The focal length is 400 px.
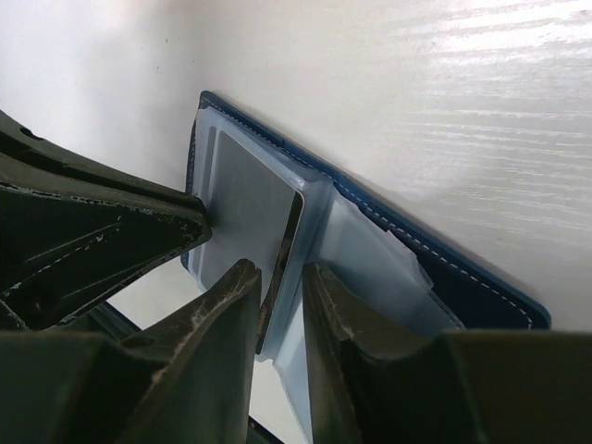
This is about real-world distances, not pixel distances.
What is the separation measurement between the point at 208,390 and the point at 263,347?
0.378 ft

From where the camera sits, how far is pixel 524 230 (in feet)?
0.349

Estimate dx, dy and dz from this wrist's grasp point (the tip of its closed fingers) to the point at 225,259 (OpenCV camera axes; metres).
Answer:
(-0.027, 0.000, 0.037)

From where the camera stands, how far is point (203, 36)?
184mm

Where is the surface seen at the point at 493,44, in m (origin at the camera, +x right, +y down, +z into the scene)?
(0.050, -0.045, 0.101)

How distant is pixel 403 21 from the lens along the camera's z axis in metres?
0.116

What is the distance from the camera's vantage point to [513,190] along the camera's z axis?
106mm

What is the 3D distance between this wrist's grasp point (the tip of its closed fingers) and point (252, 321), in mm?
25

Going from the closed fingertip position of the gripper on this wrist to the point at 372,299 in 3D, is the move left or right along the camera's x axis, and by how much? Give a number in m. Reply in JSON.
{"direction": "right", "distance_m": 0.031}

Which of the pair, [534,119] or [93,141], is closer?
[534,119]

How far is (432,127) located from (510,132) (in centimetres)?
2.1

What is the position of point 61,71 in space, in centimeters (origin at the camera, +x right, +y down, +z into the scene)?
(-19.8, -12.7, 33.0)

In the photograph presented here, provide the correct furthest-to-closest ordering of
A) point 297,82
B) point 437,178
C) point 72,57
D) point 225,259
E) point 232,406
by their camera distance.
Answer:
point 72,57 → point 225,259 → point 297,82 → point 437,178 → point 232,406

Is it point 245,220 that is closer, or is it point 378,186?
point 378,186

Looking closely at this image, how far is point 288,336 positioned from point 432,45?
126mm

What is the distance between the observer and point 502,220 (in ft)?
0.360

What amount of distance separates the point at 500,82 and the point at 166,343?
0.100 m

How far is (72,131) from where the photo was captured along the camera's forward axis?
346 millimetres

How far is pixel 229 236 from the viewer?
0.589 ft

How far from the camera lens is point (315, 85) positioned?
0.144 metres

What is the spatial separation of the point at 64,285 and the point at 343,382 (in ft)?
0.451

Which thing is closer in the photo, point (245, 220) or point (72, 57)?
point (245, 220)

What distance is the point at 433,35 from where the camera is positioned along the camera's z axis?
111 millimetres

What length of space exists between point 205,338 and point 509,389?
0.055 m

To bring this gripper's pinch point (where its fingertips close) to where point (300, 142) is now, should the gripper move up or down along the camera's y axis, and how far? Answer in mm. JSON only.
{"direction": "up", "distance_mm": 48}

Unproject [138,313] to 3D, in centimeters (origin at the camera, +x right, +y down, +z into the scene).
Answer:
(-13.4, 7.7, 33.5)

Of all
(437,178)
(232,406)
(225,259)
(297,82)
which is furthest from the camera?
(225,259)
